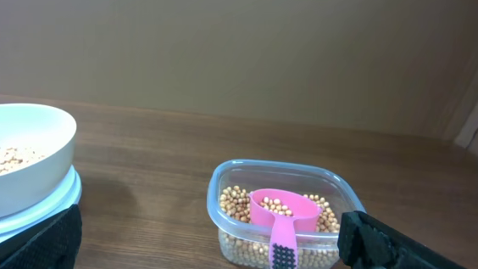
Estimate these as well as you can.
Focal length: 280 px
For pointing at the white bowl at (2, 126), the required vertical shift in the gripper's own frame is down.
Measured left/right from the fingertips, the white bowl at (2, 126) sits 27.9 centimetres left.
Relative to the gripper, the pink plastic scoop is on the right.
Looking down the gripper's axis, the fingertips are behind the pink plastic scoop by 11.7 centimetres.
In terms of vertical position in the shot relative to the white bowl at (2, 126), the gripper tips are further down.
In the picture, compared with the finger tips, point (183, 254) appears lower.
